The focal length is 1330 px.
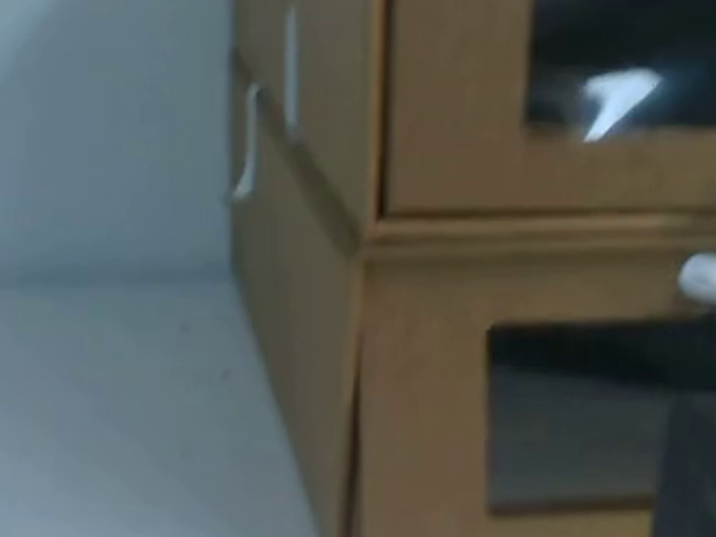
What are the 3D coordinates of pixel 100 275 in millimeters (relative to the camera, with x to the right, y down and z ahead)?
(-142, 4, 733)

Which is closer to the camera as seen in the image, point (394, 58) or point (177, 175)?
point (394, 58)

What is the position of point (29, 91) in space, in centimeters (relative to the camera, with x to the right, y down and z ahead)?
(-17.1, -9.2, 68.6)

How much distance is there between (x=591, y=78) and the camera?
1.351ft

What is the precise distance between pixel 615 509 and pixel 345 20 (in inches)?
7.45

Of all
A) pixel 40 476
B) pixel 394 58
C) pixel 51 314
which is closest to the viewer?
pixel 394 58

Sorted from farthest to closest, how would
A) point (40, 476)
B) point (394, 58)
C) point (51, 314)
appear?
1. point (51, 314)
2. point (40, 476)
3. point (394, 58)

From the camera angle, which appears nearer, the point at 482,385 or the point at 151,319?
the point at 482,385

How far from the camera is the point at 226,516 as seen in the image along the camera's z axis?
51.7cm

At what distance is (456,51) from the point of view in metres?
0.40

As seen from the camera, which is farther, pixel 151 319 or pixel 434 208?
pixel 151 319

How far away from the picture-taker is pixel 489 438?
1.482 ft

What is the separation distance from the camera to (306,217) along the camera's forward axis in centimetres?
49.1

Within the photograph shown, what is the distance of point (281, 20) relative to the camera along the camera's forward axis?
536 mm

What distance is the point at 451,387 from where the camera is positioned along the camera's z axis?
17.30 inches

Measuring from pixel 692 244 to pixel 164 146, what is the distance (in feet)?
1.16

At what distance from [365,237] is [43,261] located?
0.36 meters

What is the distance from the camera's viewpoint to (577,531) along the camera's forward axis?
465 mm

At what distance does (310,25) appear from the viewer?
1.559 ft

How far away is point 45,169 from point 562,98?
0.37 meters

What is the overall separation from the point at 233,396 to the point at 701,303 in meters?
0.24

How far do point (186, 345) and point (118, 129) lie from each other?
130 millimetres

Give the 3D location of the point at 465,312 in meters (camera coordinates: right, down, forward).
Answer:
(0.034, 0.014, 0.430)
